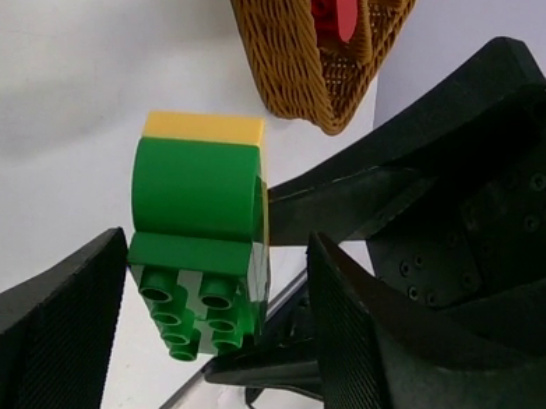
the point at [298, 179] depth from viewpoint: 18.1 centimetres
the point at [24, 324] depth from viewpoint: 8.1 centimetres
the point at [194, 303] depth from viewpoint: 14.7 centimetres
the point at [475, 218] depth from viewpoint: 17.8 centimetres
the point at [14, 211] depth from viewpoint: 25.7 centimetres
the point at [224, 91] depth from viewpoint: 39.8 centimetres
